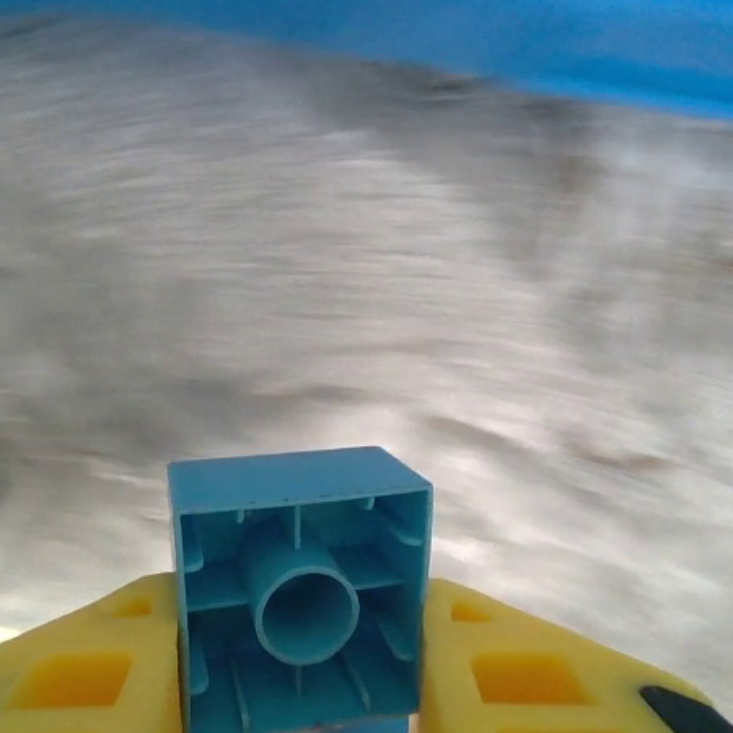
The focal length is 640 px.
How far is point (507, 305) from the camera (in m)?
0.15
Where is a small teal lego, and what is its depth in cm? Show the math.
Location: (302, 549)
Endpoints: (298, 453), (316, 725)
Apparent span = √((316 − 298)² + (725 − 453)²) = 273 px
True span ≈ 3.4 cm
Distance from the camera = focal length × true span / apparent span = 640 × 3.4 / 273 = 8.0 cm
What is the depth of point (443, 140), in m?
0.14
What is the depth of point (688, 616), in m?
0.18
